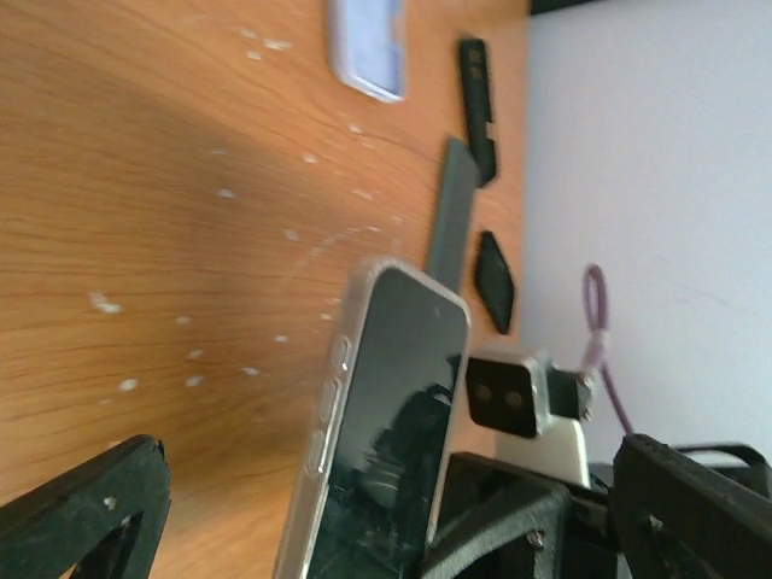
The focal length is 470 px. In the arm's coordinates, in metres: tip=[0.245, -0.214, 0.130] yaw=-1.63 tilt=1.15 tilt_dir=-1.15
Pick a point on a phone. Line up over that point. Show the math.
Phone: at (370, 473)
Going straight down, the gripper lands at: (51, 401)
Gap right in the image ≈ 0.049 m
Gap up in the image ≈ -0.024 m
Image right, in the arm's axes = (cos(yaw), sin(yaw)) = (cos(-1.63), sin(-1.63)) = (-0.059, -0.998)
Image up, in the arm's axes = (-sin(yaw), cos(yaw)) = (0.998, -0.059)
Move = gap right * image right + gap up * image up = 0.049 * (-0.059, -0.998) + (-0.024) * (0.998, -0.059) = (-0.027, -0.047) m
Target = tip + move = (0.245, -0.214) + (-0.027, -0.047) = (0.218, -0.261) m
Distance to move = sqrt((-0.027)^2 + (-0.047)^2) = 0.054 m
Lined up to begin with (within 0.02 m)? 0.054 >= 0.02, so no
